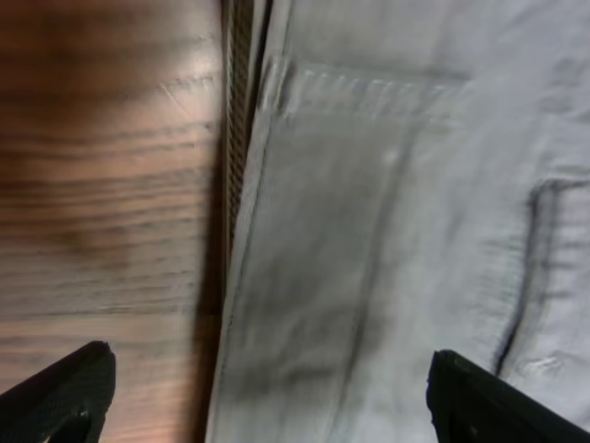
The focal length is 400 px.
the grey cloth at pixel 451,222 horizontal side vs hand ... Right.
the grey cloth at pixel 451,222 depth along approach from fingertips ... 5.2 cm.
